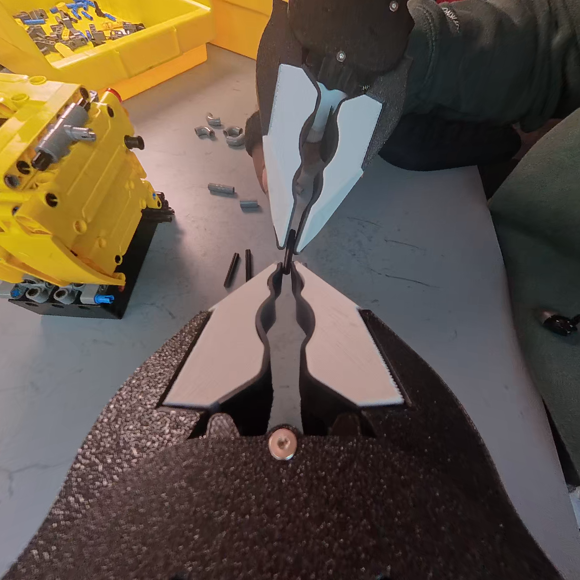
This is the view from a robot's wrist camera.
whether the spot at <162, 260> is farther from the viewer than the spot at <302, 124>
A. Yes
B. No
A
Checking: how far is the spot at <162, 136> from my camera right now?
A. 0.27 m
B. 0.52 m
A
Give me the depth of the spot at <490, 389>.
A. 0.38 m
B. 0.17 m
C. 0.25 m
B
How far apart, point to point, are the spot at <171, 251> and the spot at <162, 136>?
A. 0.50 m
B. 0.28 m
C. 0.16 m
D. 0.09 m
C
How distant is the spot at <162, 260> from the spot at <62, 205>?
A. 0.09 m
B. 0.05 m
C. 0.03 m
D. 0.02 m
A
